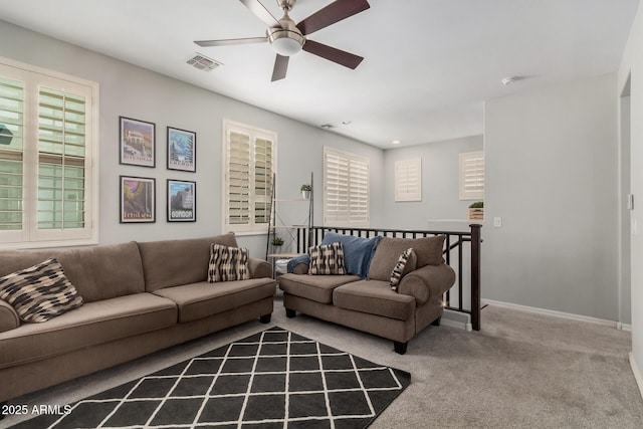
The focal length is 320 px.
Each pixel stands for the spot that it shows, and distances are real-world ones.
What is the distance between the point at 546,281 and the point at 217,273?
12.6 ft

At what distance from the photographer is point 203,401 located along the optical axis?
198cm

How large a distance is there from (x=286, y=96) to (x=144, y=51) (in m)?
1.70

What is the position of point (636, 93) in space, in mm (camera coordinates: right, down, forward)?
(2282, -874, 2320)

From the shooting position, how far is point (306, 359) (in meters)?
2.56

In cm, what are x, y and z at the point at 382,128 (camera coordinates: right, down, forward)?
(109, -154, 572)

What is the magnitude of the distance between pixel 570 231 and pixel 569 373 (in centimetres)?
199

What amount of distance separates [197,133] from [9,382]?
2.91 m

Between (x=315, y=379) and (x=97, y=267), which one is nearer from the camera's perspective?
(x=315, y=379)

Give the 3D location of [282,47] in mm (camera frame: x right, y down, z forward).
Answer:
(-277, -1192, 2289)

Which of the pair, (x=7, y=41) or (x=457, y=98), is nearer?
(x=7, y=41)

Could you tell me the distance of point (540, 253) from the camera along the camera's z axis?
391 cm

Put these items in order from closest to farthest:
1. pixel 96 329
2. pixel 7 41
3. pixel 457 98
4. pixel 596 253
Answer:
pixel 96 329 → pixel 7 41 → pixel 596 253 → pixel 457 98

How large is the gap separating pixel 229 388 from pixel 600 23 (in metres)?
3.96

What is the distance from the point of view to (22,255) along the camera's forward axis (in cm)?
247

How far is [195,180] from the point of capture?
394cm

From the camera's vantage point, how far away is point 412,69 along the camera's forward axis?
343 centimetres

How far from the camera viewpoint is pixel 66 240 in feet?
9.70

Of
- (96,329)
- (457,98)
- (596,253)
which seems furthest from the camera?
(457,98)

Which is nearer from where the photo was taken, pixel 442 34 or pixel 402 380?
pixel 402 380

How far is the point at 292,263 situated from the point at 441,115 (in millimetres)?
3302

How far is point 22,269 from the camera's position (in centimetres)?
240

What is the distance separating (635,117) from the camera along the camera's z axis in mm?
2289
